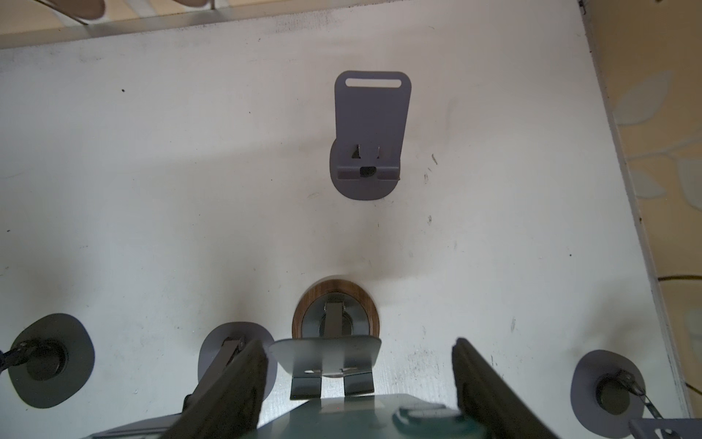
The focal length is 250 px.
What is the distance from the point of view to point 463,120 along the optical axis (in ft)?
0.965

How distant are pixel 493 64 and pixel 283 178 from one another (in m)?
0.286

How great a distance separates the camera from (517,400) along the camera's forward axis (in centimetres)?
6.8

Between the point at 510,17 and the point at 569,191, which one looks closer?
the point at 569,191

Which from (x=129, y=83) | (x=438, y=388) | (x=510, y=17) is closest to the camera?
(x=438, y=388)

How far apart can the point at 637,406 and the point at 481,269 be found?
0.699 ft

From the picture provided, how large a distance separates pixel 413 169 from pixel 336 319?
174mm

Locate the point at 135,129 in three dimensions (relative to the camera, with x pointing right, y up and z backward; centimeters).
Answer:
(-25.0, 9.2, -28.0)

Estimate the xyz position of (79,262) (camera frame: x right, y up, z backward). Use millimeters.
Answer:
(-296, -46, -263)

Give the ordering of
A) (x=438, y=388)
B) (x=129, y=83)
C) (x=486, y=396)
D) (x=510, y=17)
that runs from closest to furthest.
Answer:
1. (x=486, y=396)
2. (x=438, y=388)
3. (x=129, y=83)
4. (x=510, y=17)

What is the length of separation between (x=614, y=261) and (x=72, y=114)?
2.099 ft

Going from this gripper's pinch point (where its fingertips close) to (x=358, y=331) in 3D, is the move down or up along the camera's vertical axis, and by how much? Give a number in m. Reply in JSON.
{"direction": "down", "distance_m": 0.063}

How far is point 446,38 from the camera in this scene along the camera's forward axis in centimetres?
30.5

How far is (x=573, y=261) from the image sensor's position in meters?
0.281

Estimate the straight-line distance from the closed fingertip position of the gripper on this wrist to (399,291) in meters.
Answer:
0.185

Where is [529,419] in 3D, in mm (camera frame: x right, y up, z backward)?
(44, -48, -62)

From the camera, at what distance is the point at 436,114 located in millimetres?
294

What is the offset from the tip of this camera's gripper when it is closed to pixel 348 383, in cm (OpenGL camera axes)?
(-0.6, -7.7, -10.6)

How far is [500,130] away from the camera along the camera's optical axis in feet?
0.967

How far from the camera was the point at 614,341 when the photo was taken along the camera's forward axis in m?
0.273

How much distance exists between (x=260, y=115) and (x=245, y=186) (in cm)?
7.9

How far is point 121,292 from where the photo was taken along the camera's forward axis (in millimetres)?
261

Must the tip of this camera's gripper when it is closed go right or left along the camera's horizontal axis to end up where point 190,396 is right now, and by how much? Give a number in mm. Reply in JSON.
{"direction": "left", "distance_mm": 132}

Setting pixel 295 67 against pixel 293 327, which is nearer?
pixel 293 327

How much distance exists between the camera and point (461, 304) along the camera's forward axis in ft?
0.892

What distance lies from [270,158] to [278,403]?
0.246 m

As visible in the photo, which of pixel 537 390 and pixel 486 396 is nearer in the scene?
pixel 486 396
